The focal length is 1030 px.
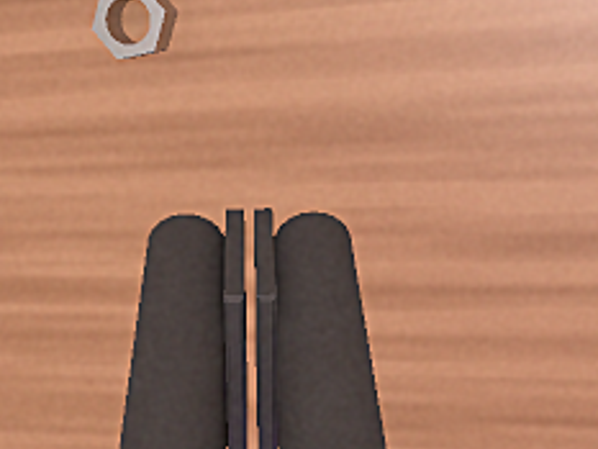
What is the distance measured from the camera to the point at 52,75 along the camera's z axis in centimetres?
14.8

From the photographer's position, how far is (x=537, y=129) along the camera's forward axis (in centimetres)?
13.3

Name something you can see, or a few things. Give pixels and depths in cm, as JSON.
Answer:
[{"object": "nut", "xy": [114, 29], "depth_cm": 14.1}]

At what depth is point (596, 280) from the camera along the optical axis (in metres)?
0.135

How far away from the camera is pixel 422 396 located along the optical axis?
14.4cm

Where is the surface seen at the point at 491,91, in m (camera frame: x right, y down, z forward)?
(0.025, -0.017, 0.133)

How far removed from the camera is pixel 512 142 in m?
0.134

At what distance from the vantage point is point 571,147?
132 millimetres

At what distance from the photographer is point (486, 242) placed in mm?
137

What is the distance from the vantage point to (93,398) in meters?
0.157
